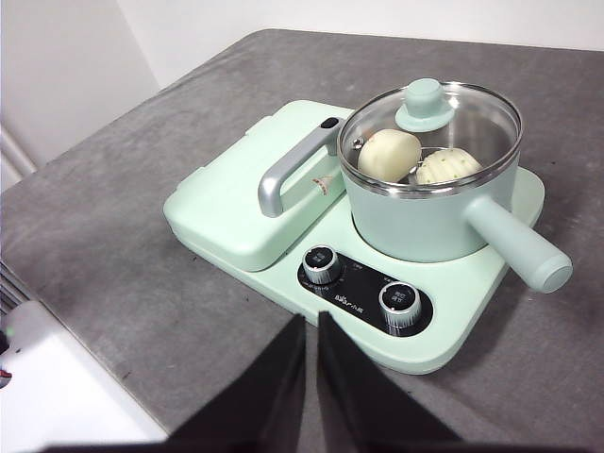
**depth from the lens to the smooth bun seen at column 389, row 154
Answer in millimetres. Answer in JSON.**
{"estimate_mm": 413}

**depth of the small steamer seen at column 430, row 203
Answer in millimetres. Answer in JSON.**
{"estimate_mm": 338}

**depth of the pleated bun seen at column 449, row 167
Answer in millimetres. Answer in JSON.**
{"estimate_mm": 376}

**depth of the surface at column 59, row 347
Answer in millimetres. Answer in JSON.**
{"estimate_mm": 488}

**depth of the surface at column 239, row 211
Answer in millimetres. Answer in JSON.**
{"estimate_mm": 447}

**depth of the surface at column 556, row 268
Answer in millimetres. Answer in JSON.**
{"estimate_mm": 281}

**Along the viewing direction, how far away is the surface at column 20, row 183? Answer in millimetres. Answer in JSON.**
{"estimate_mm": 792}

